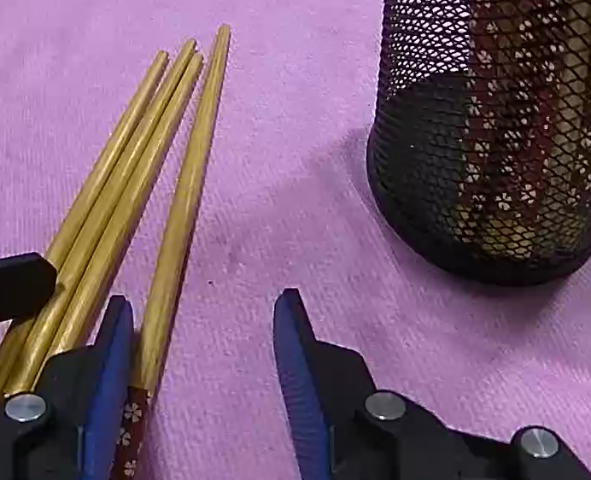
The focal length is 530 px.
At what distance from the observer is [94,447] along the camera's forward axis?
2.85 inches

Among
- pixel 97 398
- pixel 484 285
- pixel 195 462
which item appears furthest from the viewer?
pixel 484 285

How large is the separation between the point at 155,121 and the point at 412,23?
0.299 ft

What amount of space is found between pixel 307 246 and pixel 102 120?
0.083 metres

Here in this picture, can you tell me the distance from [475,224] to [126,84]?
0.413ft

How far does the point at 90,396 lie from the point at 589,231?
0.115m

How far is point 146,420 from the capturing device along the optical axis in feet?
0.360

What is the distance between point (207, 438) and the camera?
10.8 centimetres

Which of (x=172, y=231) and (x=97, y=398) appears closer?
(x=97, y=398)

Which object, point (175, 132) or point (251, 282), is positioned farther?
point (175, 132)

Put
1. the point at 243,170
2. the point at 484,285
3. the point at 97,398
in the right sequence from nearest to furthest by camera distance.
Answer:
the point at 97,398, the point at 484,285, the point at 243,170

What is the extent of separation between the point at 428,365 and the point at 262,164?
0.073 metres

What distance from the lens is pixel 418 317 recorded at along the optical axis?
0.123 m

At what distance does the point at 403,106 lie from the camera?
4.51 inches

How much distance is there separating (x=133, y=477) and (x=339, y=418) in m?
0.051

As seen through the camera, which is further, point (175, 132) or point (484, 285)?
point (175, 132)

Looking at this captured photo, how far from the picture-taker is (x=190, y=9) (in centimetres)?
19.6

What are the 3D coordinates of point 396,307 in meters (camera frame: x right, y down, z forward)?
(0.025, 0.016, 0.125)

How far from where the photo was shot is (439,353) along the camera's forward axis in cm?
11.8

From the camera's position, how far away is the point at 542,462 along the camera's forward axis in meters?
0.071

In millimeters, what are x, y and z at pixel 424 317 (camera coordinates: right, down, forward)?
(31, 19, 123)

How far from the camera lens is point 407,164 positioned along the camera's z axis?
0.406ft

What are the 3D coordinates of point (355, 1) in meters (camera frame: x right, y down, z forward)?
(0.027, -0.094, 0.194)
